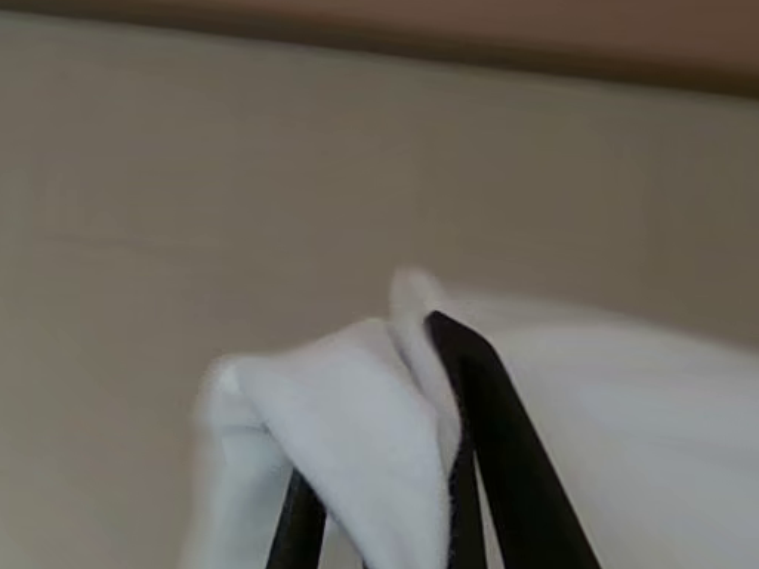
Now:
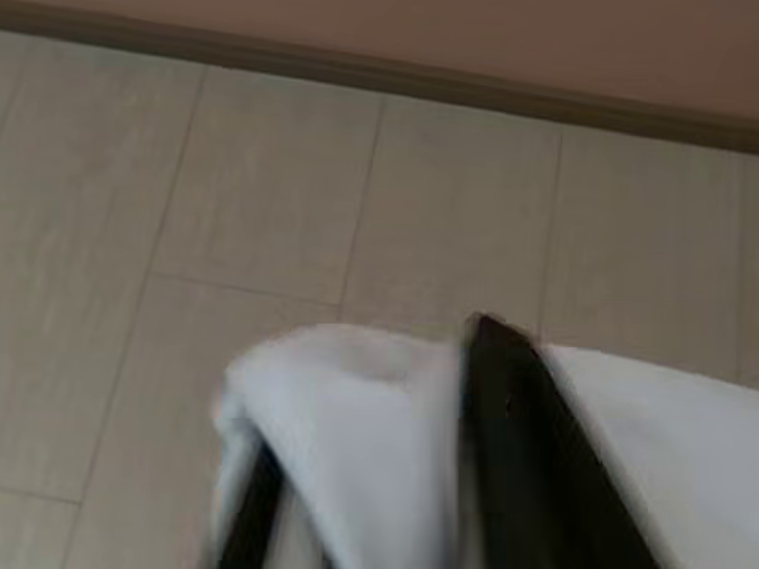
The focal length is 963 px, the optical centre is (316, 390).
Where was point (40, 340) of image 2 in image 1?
out of view
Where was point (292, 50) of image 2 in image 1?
[200, 12]
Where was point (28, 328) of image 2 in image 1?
out of view
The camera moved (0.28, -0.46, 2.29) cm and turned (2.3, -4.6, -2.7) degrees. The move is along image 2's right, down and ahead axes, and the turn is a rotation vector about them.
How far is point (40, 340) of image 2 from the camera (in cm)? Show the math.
Same point in image 1: out of view, so can't triangulate
Depth by eye ≈ 91.9 cm
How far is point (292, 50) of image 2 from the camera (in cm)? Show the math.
Same point in image 1: (200, 12)
Lens distortion: small
With the camera's turn undone = (200, 12) rotated by (-2.3, 4.6, 2.7) degrees = (296, 55)
Shift in y = 55 − 50 = 5 px, too small to triangulate
Depth by eye ≈ 100.4 cm
